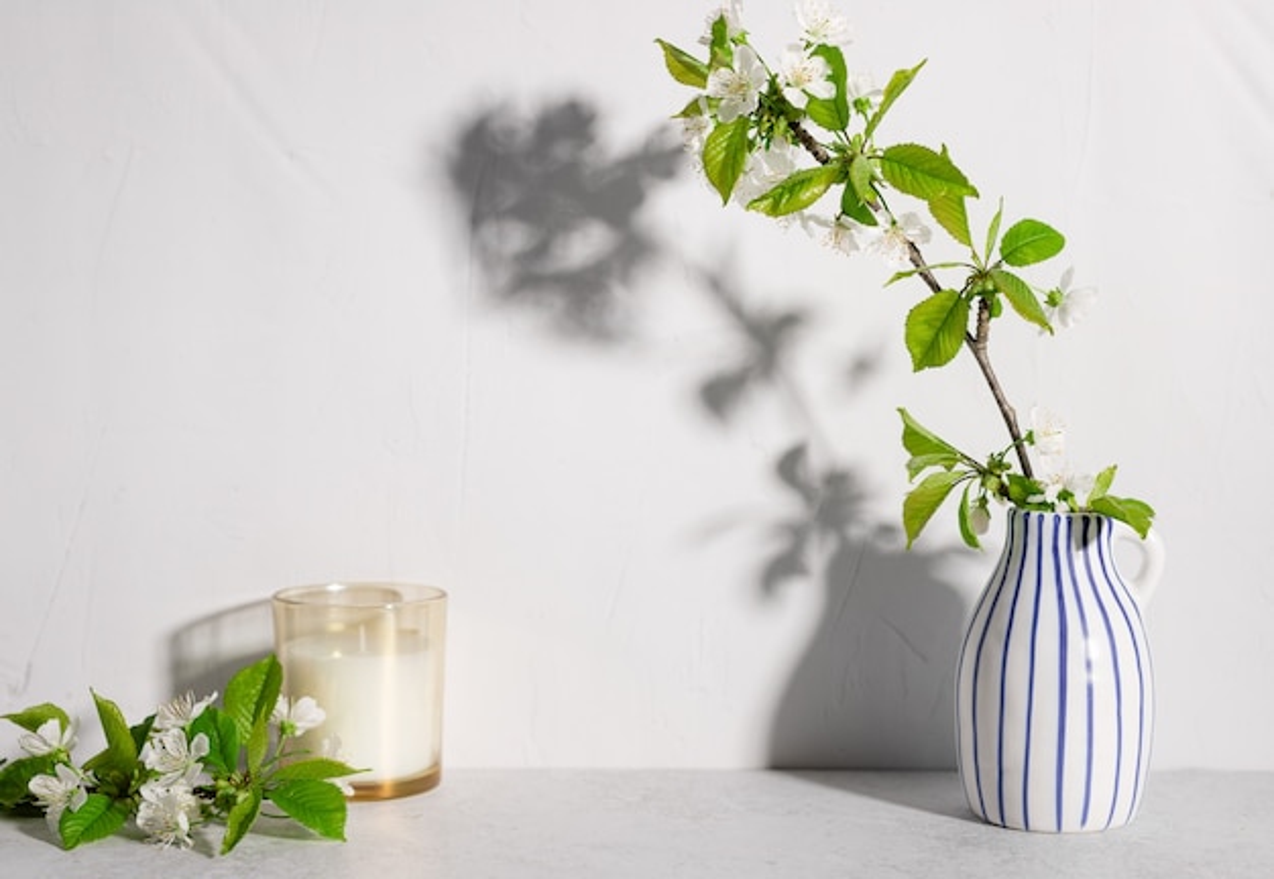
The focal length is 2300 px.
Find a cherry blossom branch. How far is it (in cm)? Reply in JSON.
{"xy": [971, 336], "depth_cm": 115.5}
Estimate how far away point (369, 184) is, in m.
1.18
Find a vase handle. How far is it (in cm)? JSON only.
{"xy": [1148, 564], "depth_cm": 113.3}
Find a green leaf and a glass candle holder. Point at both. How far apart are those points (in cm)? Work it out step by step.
Green leaf: at (253, 705), depth ≈ 110.4 cm
Glass candle holder: at (369, 678), depth ≈ 112.7 cm
Gap in the image plane ≈ 5.4 cm
Depth gap = 112.7 - 110.4 = 2.3 cm
Straight-line distance = √(gap in the image plane² + depth gap²) = √(5.4² + 2.3²) = 5.9 cm
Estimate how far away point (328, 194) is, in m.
1.18
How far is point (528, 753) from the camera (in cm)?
120.2
